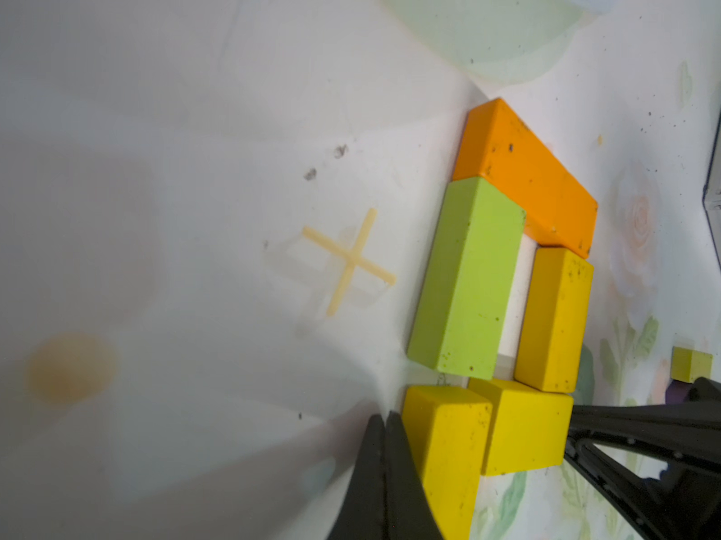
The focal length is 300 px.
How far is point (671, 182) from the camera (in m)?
0.265
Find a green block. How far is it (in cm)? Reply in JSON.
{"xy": [480, 227], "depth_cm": 10.1}
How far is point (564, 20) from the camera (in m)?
0.152
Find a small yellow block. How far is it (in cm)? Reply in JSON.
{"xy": [447, 415], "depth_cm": 9.6}
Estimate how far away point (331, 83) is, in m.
0.083
